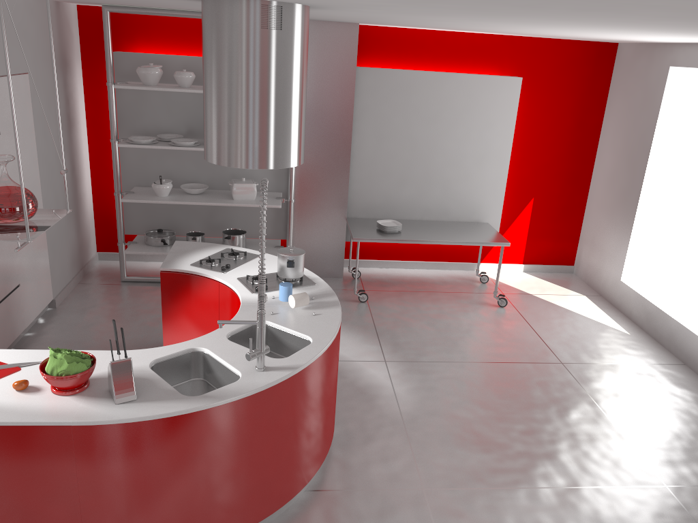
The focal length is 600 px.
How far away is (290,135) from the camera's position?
12.2ft

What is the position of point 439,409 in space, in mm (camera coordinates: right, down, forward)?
(647, 1053, 4295)

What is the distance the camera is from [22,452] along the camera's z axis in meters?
2.49

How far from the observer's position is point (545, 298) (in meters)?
6.41

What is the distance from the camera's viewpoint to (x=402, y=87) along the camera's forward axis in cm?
604

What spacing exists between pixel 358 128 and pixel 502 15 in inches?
115

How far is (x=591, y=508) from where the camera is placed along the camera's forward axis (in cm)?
344

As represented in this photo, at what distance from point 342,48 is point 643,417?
4.11 metres

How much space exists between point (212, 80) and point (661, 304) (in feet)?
14.8

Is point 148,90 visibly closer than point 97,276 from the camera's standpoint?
Yes

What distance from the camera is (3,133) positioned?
4.37 m

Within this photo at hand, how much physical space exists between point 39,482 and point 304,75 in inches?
102

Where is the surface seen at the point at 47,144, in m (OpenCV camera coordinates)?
(-2.59, -1.00, 5.18)

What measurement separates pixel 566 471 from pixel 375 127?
3.76 meters

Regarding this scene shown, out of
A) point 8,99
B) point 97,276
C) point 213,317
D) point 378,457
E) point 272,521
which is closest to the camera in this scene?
point 272,521

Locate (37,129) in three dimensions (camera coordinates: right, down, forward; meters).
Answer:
(-2.56, -1.09, 4.97)

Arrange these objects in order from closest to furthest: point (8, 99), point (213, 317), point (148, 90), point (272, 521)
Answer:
1. point (272, 521)
2. point (213, 317)
3. point (8, 99)
4. point (148, 90)

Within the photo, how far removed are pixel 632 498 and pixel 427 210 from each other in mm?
3636

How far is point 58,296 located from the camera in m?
5.48

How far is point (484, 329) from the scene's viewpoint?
559cm

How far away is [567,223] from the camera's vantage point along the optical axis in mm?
7026

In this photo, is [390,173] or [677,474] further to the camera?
[390,173]

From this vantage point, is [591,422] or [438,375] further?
[438,375]
